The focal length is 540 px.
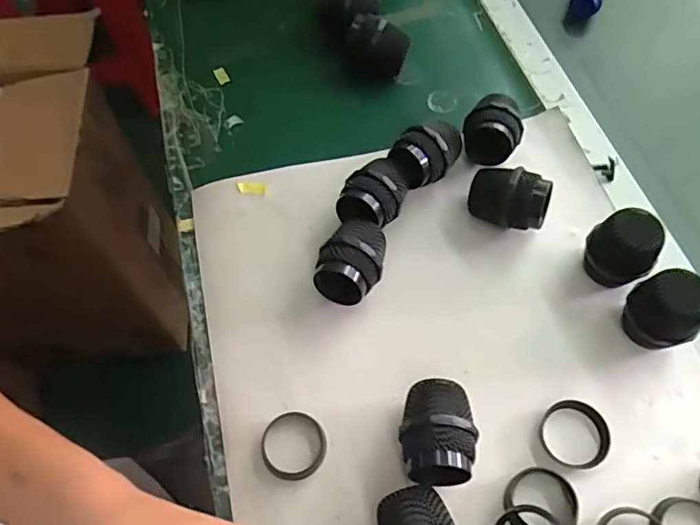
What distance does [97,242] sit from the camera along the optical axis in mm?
827

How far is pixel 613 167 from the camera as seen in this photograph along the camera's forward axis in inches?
18.45

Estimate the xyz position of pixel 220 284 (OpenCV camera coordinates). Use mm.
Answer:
(-103, 17, 429)

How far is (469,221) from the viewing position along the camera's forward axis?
45.0 centimetres

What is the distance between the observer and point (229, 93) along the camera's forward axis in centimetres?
53.2

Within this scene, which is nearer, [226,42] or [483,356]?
[483,356]

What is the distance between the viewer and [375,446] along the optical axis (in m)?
0.371

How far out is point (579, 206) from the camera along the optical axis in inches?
17.89

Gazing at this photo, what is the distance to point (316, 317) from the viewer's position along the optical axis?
1.349ft

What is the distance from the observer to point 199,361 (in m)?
0.402

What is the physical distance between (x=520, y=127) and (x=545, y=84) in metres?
0.104

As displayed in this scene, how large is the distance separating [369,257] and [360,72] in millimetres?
217

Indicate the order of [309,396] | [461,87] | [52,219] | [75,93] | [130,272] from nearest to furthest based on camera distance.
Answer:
[309,396], [461,87], [52,219], [75,93], [130,272]

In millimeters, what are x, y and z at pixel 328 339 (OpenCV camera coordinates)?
(-16, 57, 400)

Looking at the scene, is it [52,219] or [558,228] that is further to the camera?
[52,219]

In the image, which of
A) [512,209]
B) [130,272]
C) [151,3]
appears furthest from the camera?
[130,272]

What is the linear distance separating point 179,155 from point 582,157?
364 mm

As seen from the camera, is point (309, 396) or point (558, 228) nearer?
point (309, 396)

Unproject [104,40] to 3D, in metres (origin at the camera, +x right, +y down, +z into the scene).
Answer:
(-0.473, -0.429, 1.044)

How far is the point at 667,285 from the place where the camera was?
362 millimetres

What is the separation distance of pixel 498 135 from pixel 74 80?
697mm

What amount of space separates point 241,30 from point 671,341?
498mm

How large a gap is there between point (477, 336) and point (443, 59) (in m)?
0.297
